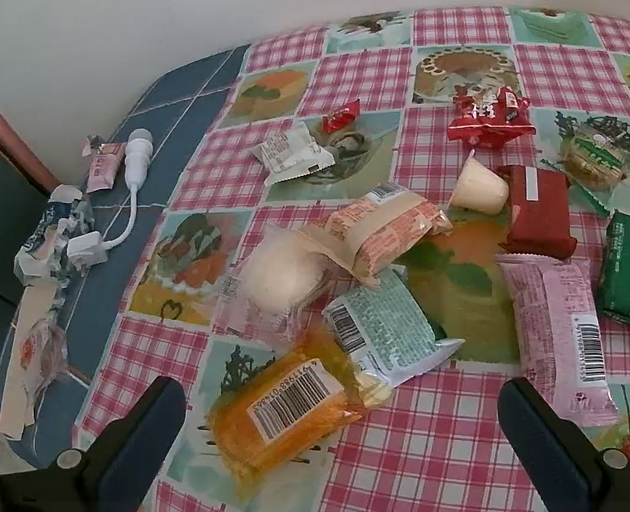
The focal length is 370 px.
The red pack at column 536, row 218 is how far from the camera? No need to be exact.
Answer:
21 centimeters
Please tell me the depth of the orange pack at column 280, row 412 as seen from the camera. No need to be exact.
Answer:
18 centimeters
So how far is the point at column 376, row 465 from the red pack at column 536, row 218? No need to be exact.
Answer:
18 centimeters
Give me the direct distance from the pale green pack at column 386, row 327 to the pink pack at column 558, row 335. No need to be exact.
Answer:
10 centimeters
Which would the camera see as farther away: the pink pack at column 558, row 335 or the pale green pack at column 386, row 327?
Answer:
the pale green pack
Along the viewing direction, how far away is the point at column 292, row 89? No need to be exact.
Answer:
44 centimeters
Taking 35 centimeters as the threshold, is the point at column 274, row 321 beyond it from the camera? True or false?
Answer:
false
